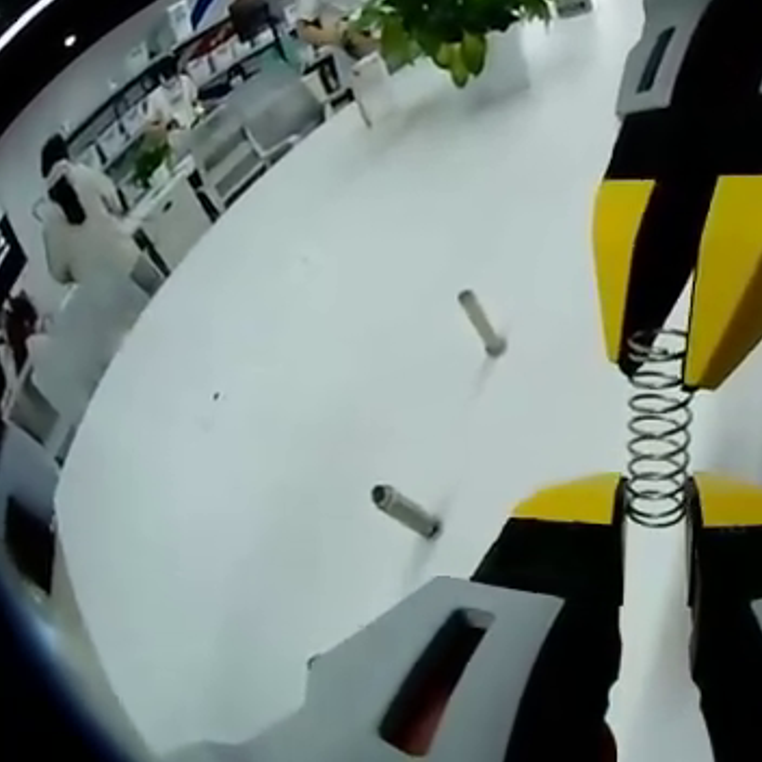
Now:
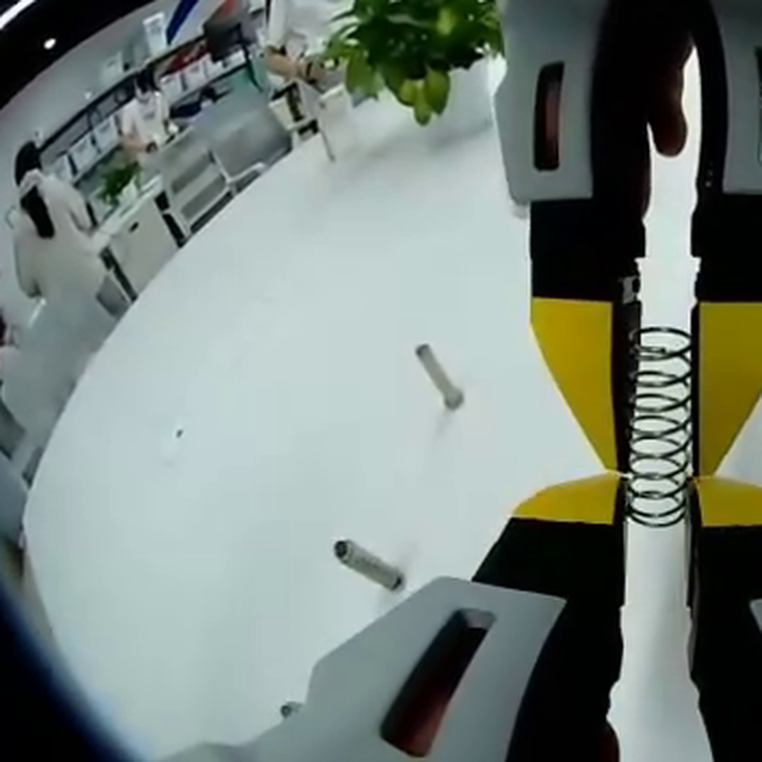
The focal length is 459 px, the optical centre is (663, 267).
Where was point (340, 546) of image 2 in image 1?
[378, 491]
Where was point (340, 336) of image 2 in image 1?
[381, 291]
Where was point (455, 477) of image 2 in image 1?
[495, 422]
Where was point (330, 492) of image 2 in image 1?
[368, 442]
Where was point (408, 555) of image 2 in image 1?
[446, 500]
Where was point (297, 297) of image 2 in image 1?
[337, 256]
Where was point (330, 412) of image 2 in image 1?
[369, 364]
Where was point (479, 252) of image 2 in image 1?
[520, 205]
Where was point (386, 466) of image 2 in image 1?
[425, 413]
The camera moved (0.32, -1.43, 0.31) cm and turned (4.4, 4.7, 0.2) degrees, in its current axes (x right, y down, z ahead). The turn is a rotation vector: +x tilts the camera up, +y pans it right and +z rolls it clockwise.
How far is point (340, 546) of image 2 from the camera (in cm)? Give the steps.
In image 1: (378, 491)
Lens distortion: too large to triangulate
Depth by eye ~ 16.0 cm
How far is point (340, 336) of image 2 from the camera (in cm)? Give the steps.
In image 1: (381, 291)
Lens distortion: too large to triangulate
Depth by eye ~ 36.4 cm
